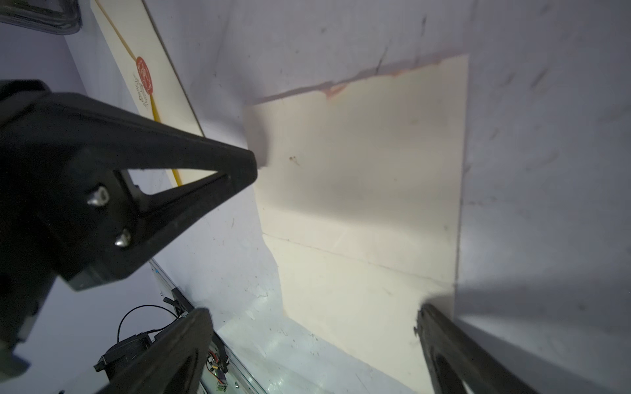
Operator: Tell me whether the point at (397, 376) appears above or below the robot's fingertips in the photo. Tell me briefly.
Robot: The point at (397, 376) appears below the robot's fingertips in the photo.
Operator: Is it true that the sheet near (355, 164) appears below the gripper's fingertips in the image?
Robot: No.
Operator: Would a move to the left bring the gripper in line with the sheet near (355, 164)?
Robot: No
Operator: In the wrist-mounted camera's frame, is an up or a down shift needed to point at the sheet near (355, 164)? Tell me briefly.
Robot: Go up to aim at the sheet near (355, 164).
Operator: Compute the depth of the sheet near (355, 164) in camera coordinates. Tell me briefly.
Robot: Depth: 9.5 centimeters.
